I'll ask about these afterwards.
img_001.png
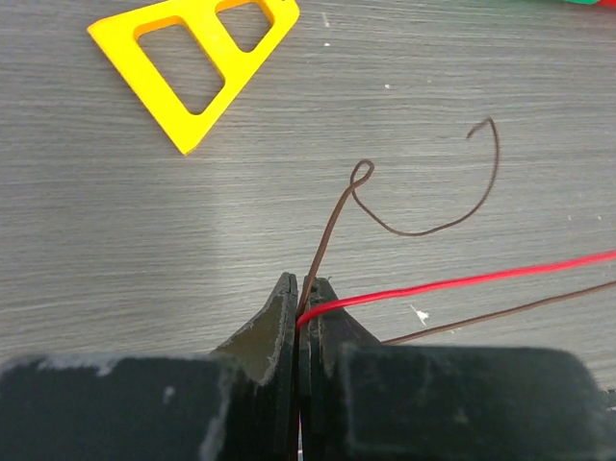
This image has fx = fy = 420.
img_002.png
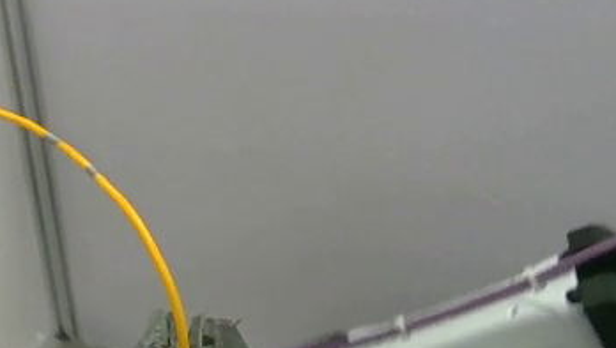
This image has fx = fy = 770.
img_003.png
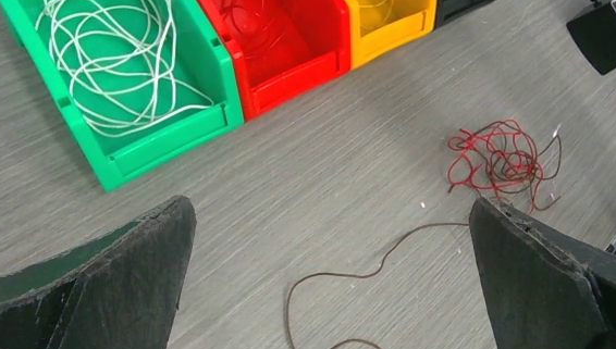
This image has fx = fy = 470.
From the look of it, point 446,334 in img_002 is 0.52 meters from the camera.
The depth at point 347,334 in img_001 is 0.09 meters.
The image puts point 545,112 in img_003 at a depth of 0.58 meters.
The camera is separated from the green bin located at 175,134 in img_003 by 0.37 meters.
